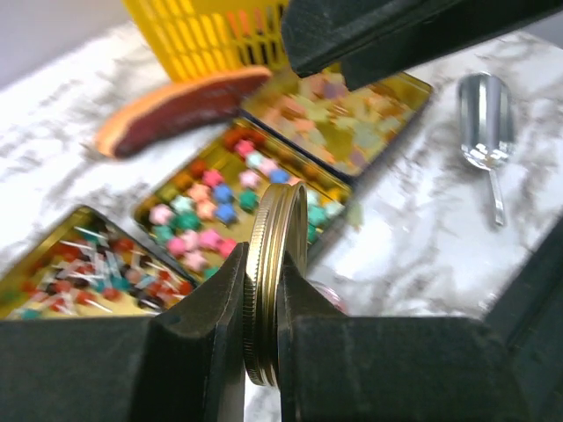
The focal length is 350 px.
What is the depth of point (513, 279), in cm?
34.7
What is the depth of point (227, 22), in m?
0.42
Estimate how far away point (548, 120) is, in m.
0.44
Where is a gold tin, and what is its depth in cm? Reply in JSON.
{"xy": [26, 274], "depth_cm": 36.2}
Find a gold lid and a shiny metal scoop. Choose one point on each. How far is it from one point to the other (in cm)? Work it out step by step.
Gold lid: at (280, 223), depth: about 12.4 cm
Shiny metal scoop: at (484, 96), depth: about 39.8 cm
Offset across the image: about 27.5 cm
Depth offset = 39.8 - 12.4 = 27.4 cm
Straight-line distance = sqrt(offset across the image^2 + depth offset^2) = sqrt(27.5^2 + 27.4^2) = 38.8 cm
